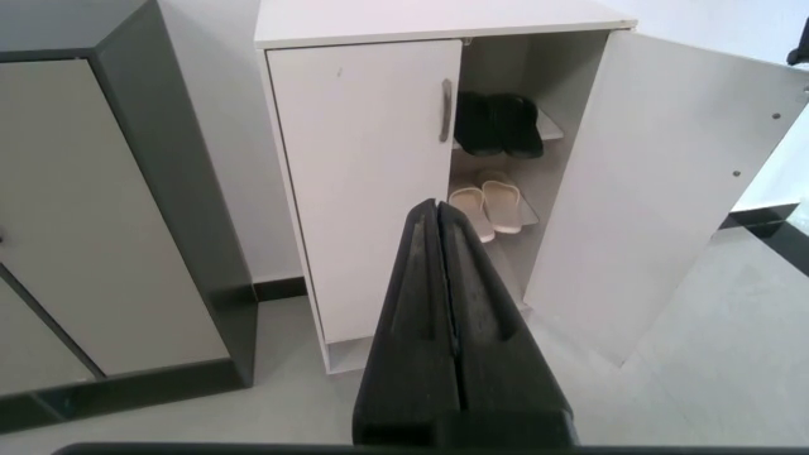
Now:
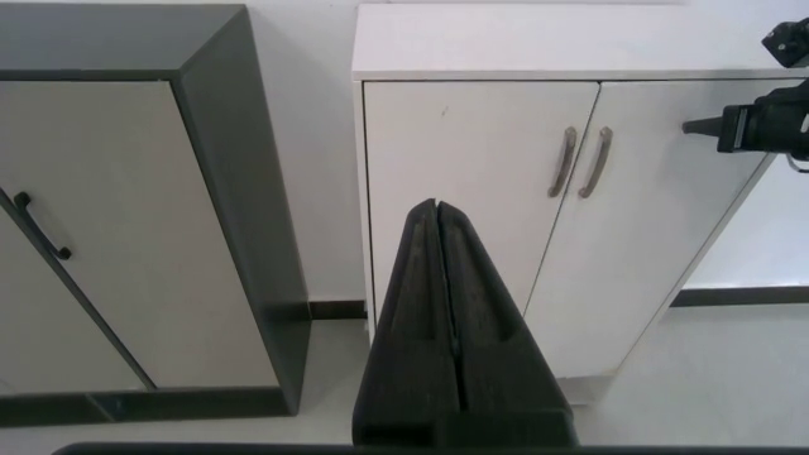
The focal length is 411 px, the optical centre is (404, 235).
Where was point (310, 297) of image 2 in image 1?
[253, 279]
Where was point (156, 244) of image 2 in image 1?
[91, 222]
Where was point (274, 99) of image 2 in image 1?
[193, 86]
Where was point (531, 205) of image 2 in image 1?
[426, 152]
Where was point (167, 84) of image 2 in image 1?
[85, 61]
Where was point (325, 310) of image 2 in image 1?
[269, 290]
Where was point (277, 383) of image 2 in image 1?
[228, 356]
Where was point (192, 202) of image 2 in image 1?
[123, 176]
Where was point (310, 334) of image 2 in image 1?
[257, 314]
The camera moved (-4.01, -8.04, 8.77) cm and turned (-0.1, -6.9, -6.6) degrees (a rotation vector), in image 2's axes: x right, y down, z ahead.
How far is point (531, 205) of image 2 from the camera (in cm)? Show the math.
Match in image 1: (426, 152)
Lens distortion: small
Corrected for the turn = (426, 152) rotated by (0.1, 6.9, 6.6) degrees = (486, 156)
Disparity in y = 156 - 205 = -49 px
Pixels from centre = 156 - 235 = -79 px
Depth = (focal length * move down - pixels from centre * move ahead) / disparity = (411 * (-8.04) - (-79) * 8.77) / (-49) = (-3304.44 - (-692.83)) / (-49) = -2611.61 / (-49) = 53.3 cm
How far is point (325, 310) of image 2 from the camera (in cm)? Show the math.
Match in image 1: (269, 290)
Lens distortion: small
Corrected for the turn = (269, 290) rotated by (0.1, 6.9, 6.6) degrees = (317, 275)
Disparity in y = 275 - 310 = -35 px
Pixels from centre = 275 - 235 = 40 px
Depth = (focal length * move down - pixels from centre * move ahead) / disparity = (411 * (-8.04) - 40 * 8.77) / (-35) = (-3304.44 - 350.8) / (-35) = -3655.24 / (-35) = 104.4 cm
